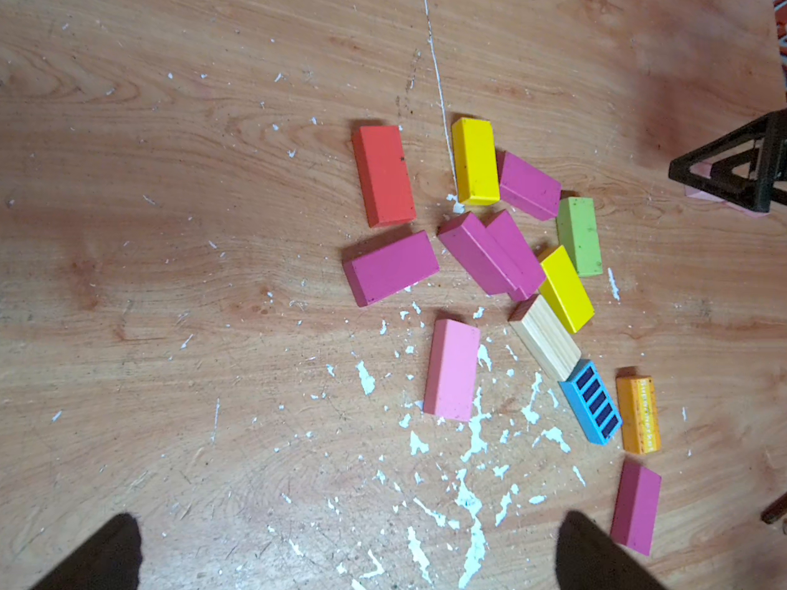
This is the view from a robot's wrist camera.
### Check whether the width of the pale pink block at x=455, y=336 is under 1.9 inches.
Yes.

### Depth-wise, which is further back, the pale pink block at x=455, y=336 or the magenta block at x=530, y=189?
The magenta block.

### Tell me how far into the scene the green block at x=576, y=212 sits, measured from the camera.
0.34 meters.

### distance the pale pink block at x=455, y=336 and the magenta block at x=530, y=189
0.13 meters.

